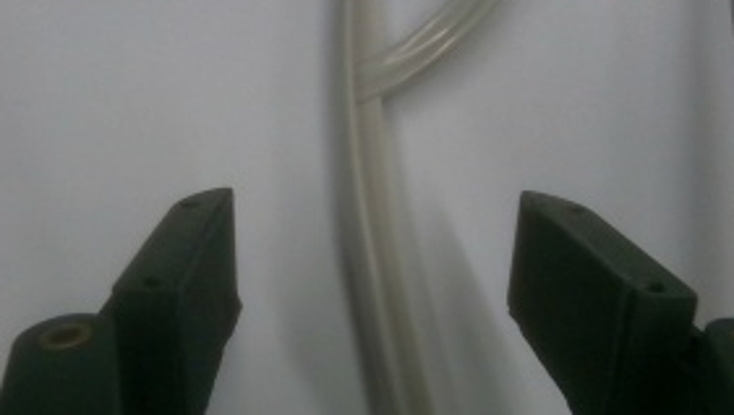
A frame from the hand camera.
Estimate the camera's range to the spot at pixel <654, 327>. 0.071m
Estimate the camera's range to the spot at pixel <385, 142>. 0.134m
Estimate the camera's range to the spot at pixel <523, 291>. 0.093m
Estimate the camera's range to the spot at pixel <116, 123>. 0.129m
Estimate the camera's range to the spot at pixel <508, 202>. 0.132m
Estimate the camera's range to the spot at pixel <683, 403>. 0.071m
